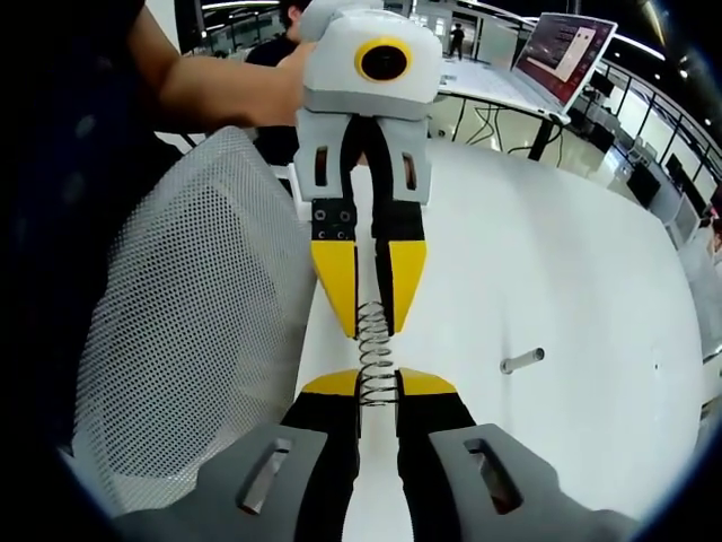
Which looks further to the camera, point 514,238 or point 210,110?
point 514,238

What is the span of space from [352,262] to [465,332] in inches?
6.50

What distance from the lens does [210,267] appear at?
0.164 m

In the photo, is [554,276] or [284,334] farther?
[554,276]

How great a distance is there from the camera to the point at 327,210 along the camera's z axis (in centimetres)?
11.8

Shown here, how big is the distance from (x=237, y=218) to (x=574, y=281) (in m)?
0.421

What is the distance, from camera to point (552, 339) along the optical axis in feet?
0.691

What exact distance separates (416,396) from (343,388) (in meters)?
0.029

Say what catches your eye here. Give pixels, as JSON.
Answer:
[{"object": "laptop", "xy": [571, 52]}]

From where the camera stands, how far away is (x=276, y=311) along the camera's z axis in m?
0.227

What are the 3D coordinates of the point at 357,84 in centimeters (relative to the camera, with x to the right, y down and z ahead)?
(-0.7, -9.5, 9.9)

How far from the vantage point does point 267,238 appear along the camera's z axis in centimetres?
22.0

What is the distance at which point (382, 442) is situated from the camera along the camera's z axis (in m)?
0.167

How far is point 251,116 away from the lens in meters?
0.181

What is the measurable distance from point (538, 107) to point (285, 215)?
1.376ft

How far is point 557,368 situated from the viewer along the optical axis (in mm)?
191

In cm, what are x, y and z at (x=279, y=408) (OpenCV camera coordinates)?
(-8.9, 14.0, 19.3)

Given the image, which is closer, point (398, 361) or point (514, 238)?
point (398, 361)
